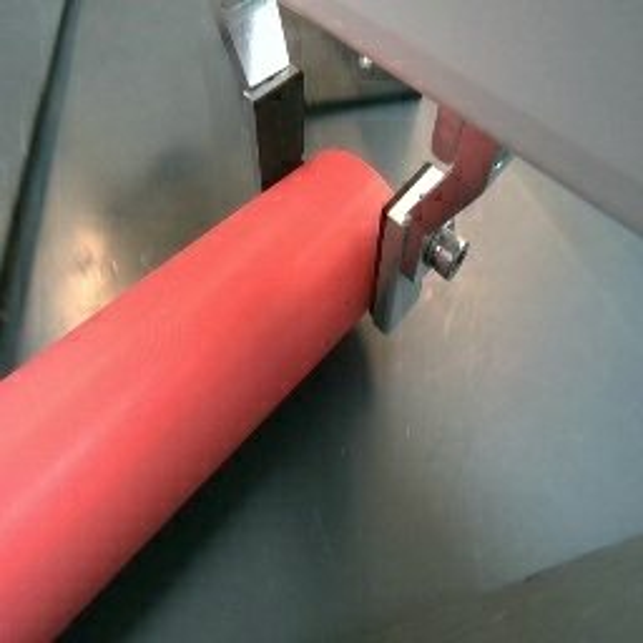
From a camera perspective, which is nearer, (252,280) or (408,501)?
(252,280)

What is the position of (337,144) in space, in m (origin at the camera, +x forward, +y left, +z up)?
(0.225, -0.014, 0.076)

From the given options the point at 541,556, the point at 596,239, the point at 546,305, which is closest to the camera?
the point at 541,556

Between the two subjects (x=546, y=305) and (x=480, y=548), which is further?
(x=546, y=305)

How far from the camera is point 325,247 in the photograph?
115 millimetres

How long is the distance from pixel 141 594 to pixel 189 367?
0.189ft

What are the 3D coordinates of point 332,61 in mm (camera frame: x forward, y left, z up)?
(260, -13, 130)

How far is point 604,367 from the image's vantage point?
0.509 ft

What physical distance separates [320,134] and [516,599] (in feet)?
0.635

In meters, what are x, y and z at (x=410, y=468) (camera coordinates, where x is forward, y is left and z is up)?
(0.133, -0.033, -0.038)

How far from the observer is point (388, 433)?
0.457 ft

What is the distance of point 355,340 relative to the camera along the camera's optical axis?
0.520ft

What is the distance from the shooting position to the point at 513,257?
0.184 metres

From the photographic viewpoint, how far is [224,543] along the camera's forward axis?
0.120 m

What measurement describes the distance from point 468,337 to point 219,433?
0.352 ft

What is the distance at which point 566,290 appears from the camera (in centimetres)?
17.5

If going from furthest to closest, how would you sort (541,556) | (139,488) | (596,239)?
(596,239) → (541,556) → (139,488)

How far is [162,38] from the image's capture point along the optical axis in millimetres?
286

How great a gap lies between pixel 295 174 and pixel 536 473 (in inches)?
4.42

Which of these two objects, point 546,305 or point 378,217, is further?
point 546,305

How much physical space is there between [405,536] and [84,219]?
0.179 m

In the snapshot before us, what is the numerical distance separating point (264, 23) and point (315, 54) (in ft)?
0.516

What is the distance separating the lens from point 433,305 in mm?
169
